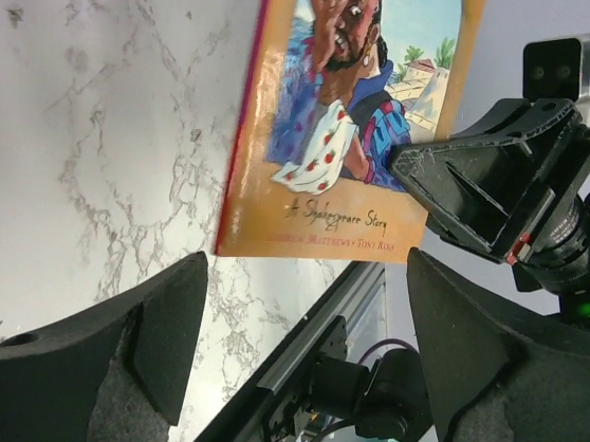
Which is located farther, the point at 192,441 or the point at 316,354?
the point at 316,354

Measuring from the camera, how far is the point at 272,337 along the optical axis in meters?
0.43

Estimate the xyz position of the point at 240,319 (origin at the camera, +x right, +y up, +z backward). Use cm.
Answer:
(-4.8, -8.9, -37.6)

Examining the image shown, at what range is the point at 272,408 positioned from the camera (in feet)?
1.39

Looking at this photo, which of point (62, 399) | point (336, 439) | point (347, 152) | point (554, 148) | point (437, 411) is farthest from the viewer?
point (336, 439)

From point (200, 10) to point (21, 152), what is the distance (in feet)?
0.55

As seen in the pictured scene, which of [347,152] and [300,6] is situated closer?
[300,6]

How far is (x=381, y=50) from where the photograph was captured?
7.17 inches

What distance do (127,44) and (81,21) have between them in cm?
3.0

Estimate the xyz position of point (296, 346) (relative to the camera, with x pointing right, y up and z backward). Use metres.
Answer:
(0.002, -0.142, -0.474)

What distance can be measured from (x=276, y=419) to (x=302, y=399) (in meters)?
0.05

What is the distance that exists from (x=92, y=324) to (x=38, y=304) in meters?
0.16

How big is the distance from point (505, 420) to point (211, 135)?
287 millimetres

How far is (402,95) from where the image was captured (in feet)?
0.65

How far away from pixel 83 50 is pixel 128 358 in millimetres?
201

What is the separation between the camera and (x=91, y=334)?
3.15 inches

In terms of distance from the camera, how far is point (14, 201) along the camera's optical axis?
0.20 meters

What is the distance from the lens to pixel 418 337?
13.4 cm

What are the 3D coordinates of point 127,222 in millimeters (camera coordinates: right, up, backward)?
(-104, -1, -261)

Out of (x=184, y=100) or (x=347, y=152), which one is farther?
(x=184, y=100)

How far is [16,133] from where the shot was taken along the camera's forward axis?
0.659 feet

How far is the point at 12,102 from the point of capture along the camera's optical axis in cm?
19.8

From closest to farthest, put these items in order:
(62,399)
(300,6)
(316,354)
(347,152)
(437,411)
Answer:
1. (62,399)
2. (437,411)
3. (300,6)
4. (347,152)
5. (316,354)
